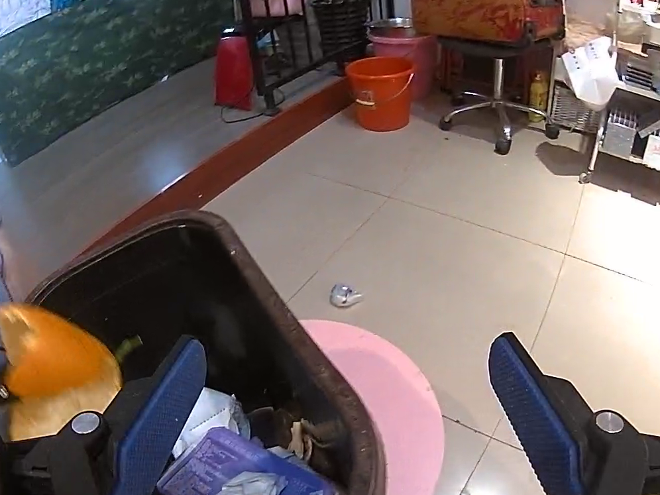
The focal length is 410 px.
Q: If x-coordinates increased from the right edge toward the left edge, would the purple packet at (242, 474) have a lower x-coordinate than the small scrap at (346, 295)?
A) yes
B) no
A: B)
Q: If the arm was aimed at the purple packet at (242, 474) but stopped at the small scrap at (346, 295), on which side of its target did it miss, right or left?
A) left
B) right
A: B)
Q: In a re-render with exponential distance fog, which would show weaker contrast, the small scrap at (346, 295) or the purple packet at (242, 474)?
A) the purple packet
B) the small scrap
A: B)
Q: If they were exactly equal in size, which would fill less of the frame: the pink round stool at (388, 414) or the purple packet at (242, 474)?
A) the pink round stool
B) the purple packet
A: A)
